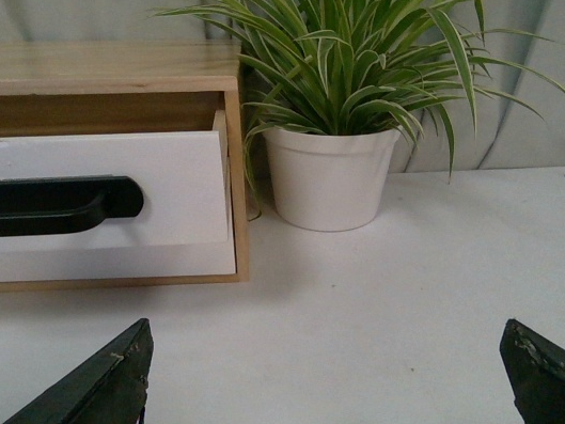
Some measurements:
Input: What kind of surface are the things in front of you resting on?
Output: A smooth white surface
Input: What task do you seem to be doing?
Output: Probably opening or closing a drawer
Input: Tell me which of the point at x=369, y=421 and the point at x=423, y=78 sits nearer to the lens.
Output: the point at x=369, y=421
Input: Depth check: which is nearer the camera, the point at x=237, y=53 or the point at x=189, y=370?
Output: the point at x=189, y=370
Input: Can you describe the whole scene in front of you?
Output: A wooden cabinet with a white-fronted drawer and a black handle is on the left, and the drawer looks slightly open. Next to it, a leafy green plant with pale-edged leaves sits in a pot on a white surface. My two dark gripper fingers show at the bottom corners, with pale grey material in the background.
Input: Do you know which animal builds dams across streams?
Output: Beavers build dams across streams using branches and mud.
Input: Find the difference in distance from the camera, the point at x=266, y=93 versus the point at x=3, y=185. I need it in mm.
Output: around 273 mm
